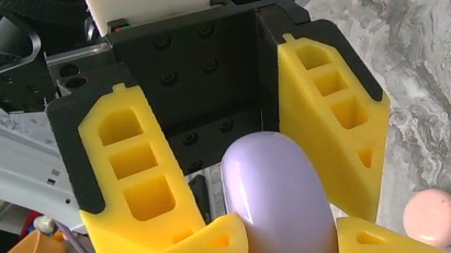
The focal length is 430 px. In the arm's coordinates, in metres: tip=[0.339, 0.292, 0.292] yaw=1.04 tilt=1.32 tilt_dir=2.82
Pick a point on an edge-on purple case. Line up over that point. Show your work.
Edge-on purple case: pixel (278, 241)
Spot straight below the gripper: (295, 239)
Gap right in the picture: about 0.006 m (measured in the arm's xy plane; from this camera angle, the point appears left of the landing spot)
Gap up in the picture: about -0.007 m
Picture right, in the arm's axes = (cos(yaw), sin(yaw)) = (cos(1.04), sin(1.04)) = (0.506, 0.862)
Picture up, in the arm's axes = (-sin(yaw), cos(yaw)) = (-0.862, 0.506)
Move = gap right * picture right + gap up * picture up = 0.006 * (0.506, 0.862) + (-0.007) * (-0.862, 0.506) = (0.009, 0.002) m
New position = tip + move = (0.339, 0.292) + (0.009, 0.002) = (0.348, 0.294) m
Length of the move = sqrt(0.009^2 + 0.002^2) = 0.009 m
Lined up already (within 0.02 m)? 0.009 < 0.02, so yes
